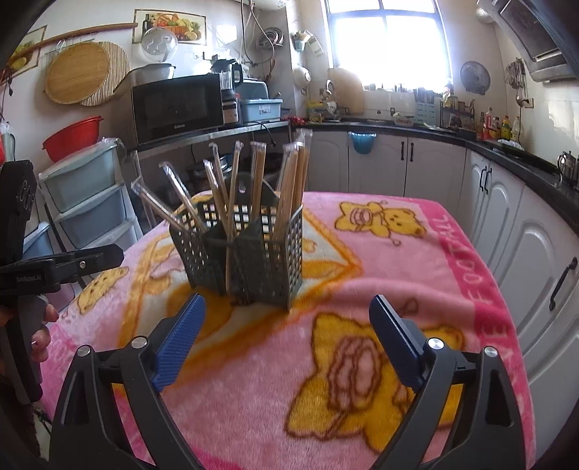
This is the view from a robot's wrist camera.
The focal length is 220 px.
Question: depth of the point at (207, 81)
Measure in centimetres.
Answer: 72.9 cm

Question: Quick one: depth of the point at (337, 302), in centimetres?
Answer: 28.4 cm

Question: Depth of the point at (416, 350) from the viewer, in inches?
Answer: 2.6 in

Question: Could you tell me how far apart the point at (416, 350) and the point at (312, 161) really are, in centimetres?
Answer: 164.8 cm

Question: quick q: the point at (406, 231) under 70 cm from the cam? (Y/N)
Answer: Y

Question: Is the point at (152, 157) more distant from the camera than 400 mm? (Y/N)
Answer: Y

